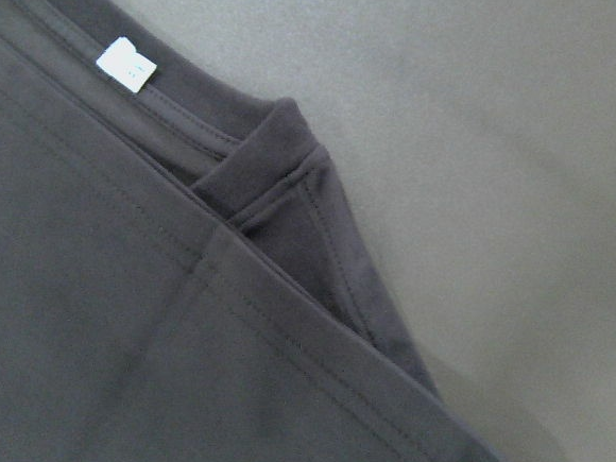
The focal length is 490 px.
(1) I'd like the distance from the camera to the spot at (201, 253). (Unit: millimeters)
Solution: 166 millimeters
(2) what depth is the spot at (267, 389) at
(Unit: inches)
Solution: 6.3 inches
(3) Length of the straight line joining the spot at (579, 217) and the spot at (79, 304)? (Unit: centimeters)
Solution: 16.9 centimeters
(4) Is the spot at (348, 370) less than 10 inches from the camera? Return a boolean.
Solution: true
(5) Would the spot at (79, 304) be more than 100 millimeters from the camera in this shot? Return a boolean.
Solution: true
